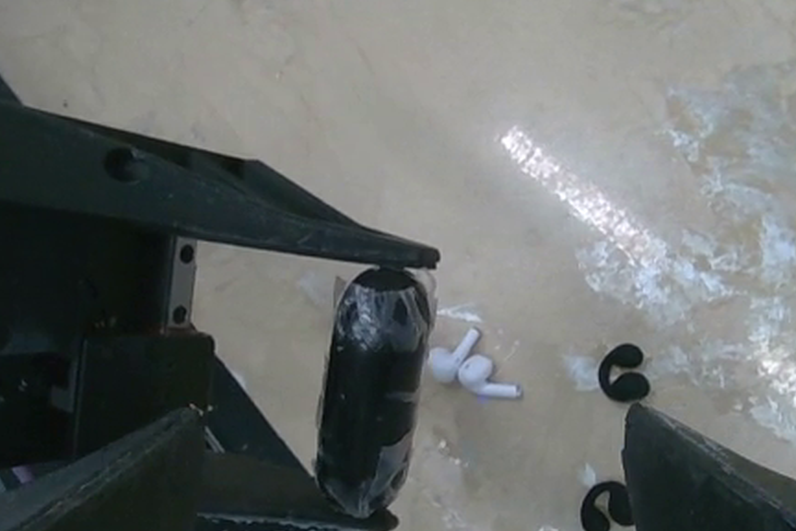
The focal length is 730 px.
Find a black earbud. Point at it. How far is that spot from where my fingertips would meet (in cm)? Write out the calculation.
Where the fingertips would meet: at (411, 421), depth ≈ 14.9 cm
Black earbud: at (594, 520), depth ≈ 32.5 cm
Forward = object depth − fingertip depth = 32.5 − 14.9 = 17.6 cm
Right of the fingertips ≈ 8.0 cm
Down from the fingertips ≈ 6.6 cm
Distance = √(forward² + right² + down²) = √(17.6² + 8.0² + 6.6²) = 20.4 cm
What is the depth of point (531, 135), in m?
0.37
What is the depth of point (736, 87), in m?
0.34
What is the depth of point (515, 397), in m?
0.35
